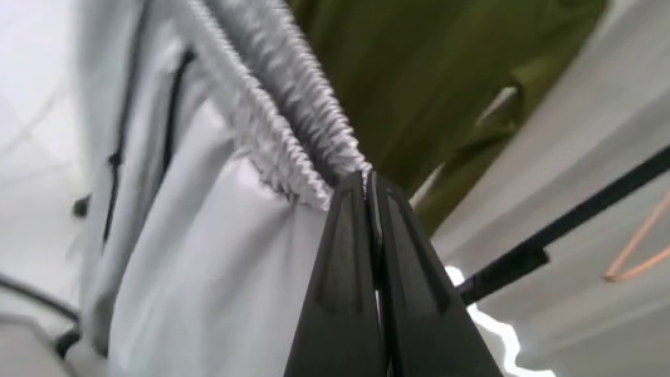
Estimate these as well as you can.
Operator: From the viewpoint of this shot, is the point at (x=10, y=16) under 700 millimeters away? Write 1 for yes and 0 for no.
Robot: 0
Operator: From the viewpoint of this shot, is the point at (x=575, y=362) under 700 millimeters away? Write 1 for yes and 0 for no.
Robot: 0
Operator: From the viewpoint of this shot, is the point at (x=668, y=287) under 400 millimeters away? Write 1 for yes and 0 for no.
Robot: 0
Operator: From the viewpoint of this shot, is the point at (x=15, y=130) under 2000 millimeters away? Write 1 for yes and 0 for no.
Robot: 1
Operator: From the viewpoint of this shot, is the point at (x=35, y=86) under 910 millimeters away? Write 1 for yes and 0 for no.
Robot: 0
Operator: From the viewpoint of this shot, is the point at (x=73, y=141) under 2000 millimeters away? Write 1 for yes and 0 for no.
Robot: 1
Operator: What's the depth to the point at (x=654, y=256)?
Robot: about 1016 millimeters
